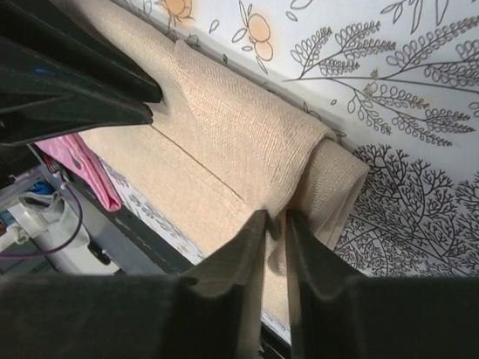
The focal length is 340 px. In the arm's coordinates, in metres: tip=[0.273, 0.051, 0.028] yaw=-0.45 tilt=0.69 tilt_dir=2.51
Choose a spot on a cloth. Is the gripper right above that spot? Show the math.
Cloth: pixel (227, 151)
Spot straight below the gripper: (275, 217)
Gap right in the image: about -0.029 m
Gap up in the image: about 0.019 m
Image right, in the arm's axes = (cos(yaw), sin(yaw)) = (cos(-0.45), sin(-0.45)) = (0.900, -0.435)
Image up, in the arm's axes = (-sin(yaw), cos(yaw)) = (0.435, 0.900)
Move = gap right * image right + gap up * image up = -0.029 * (0.900, -0.435) + 0.019 * (0.435, 0.900) = (-0.018, 0.030) m
Goal = tip + move = (0.273, 0.051) + (-0.018, 0.030) = (0.255, 0.081) m
Distance to move = sqrt((-0.018)^2 + 0.030^2) = 0.035 m
Lined up (within 0.02 m)? 0.035 >= 0.02, so no
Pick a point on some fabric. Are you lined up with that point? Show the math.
Fabric: pixel (73, 152)
Spot straight below the gripper: (275, 217)
Gap right in the image: about -0.286 m
Gap up in the image: about -0.118 m, ignoring height (the point only appears above the landing spot because of the viewpoint)
Image right, in the arm's axes = (cos(yaw), sin(yaw)) = (cos(-0.45), sin(-0.45)) = (0.900, -0.435)
Image up, in the arm's axes = (-sin(yaw), cos(yaw)) = (0.435, 0.900)
Move = gap right * image right + gap up * image up = -0.286 * (0.900, -0.435) + (-0.118) * (0.435, 0.900) = (-0.309, 0.018) m
Goal = tip + move = (0.273, 0.051) + (-0.309, 0.018) = (-0.036, 0.069) m
Distance to move = sqrt((-0.309)^2 + 0.018^2) = 0.310 m
Lined up (within 0.02 m)? 0.310 >= 0.02, so no
